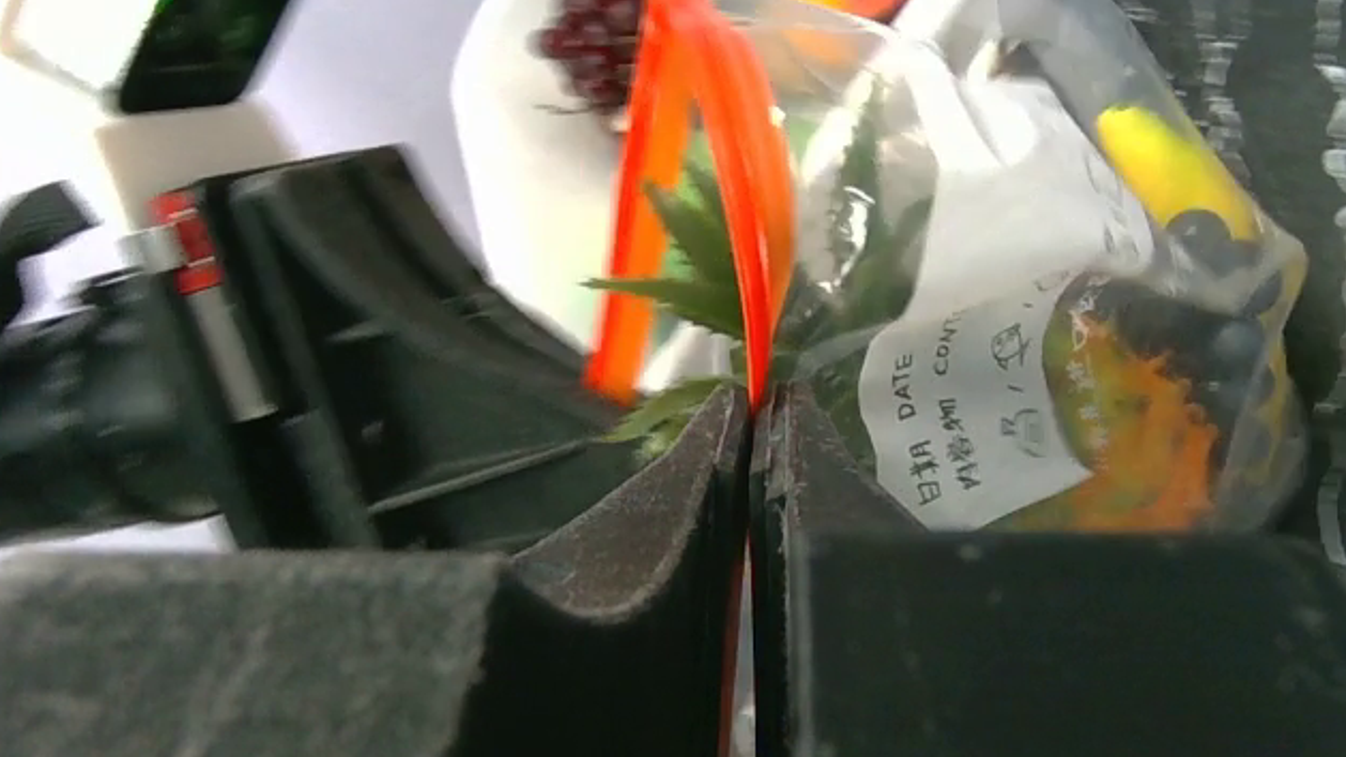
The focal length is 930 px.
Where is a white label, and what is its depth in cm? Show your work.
Pixel: (968, 435)
Opposite edges: (956, 315), (1016, 509)
Span in the image = √((1016 - 956)² + (509 - 315)²) = 203 px
True span ≈ 3.8 cm
Distance from the camera = focal length × true span / span in the image = 930 × 3.8 / 203 = 17.4 cm
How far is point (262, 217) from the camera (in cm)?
19.2
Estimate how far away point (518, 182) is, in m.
0.592
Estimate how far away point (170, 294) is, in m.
0.186
